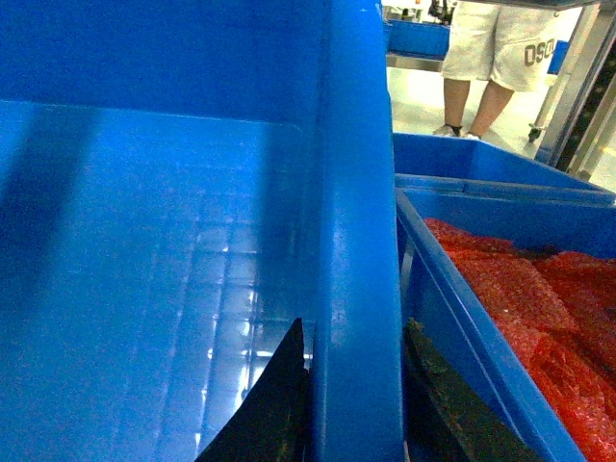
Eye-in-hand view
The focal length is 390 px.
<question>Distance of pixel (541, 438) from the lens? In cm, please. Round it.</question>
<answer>Maybe 19 centimeters.</answer>
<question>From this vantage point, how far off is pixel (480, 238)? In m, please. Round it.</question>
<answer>Close to 0.52 meters.</answer>
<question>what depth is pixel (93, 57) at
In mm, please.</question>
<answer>257 millimeters.</answer>
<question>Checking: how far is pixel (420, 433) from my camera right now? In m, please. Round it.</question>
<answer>0.08 meters or so.</answer>
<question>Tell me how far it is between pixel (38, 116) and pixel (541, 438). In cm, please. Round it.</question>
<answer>37 centimeters or so.</answer>
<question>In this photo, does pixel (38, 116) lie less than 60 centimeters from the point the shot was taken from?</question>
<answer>yep</answer>
